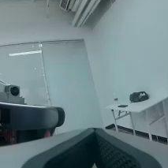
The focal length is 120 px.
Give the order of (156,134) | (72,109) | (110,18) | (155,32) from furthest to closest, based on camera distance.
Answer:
1. (72,109)
2. (110,18)
3. (156,134)
4. (155,32)

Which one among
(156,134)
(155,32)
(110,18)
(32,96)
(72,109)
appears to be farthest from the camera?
(72,109)

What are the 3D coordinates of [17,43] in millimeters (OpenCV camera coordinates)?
(-1565, -887, 2502)

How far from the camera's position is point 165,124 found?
1457 mm

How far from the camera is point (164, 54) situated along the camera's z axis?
1382 millimetres

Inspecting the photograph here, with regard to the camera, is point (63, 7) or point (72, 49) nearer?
point (63, 7)

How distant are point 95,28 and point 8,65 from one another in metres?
2.33

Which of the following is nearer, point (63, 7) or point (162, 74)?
point (162, 74)

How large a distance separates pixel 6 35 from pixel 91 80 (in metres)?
2.33

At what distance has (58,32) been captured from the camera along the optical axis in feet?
9.28

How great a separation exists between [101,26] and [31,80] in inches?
81.16

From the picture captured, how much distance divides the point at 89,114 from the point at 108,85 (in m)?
0.87

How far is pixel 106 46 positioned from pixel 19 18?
7.423 ft

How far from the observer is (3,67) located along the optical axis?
239.1 cm

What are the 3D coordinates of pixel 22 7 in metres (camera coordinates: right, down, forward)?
(-1.636, -1.905, 2.554)

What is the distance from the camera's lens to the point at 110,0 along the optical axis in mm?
2141

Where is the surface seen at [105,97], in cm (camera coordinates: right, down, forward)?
(54.9, 35.6, 307.9)

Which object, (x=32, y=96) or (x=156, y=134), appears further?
(x=32, y=96)

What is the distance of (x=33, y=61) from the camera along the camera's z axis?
8.578 ft

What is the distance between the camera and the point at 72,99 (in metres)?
2.85

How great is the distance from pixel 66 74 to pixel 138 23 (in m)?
1.91

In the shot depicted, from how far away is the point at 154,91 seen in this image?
1673 millimetres

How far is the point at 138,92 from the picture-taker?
1.93m
